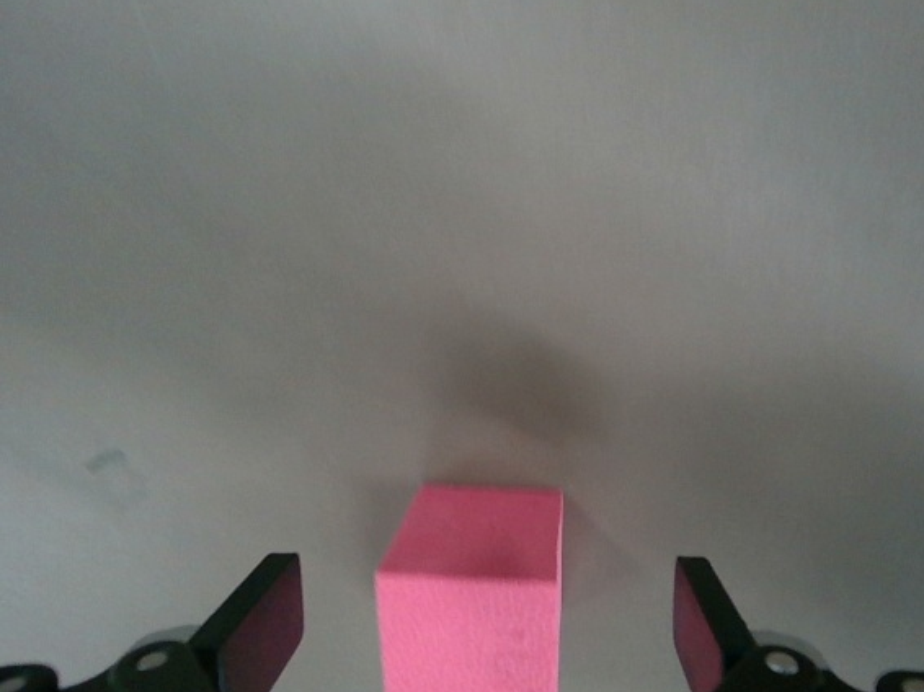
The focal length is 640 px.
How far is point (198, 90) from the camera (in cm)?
22.4
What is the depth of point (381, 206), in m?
0.23
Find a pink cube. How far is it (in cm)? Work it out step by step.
Position in the image: (474, 604)
Edges: (377, 604), (561, 608)
Apparent span = √((561 − 377)² + (608 − 604)²) = 184 px
True span ≈ 6.1 cm
Distance = focal length × true span ÷ apparent span = 640 × 6.1 ÷ 184 = 21.2 cm
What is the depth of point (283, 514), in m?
0.27
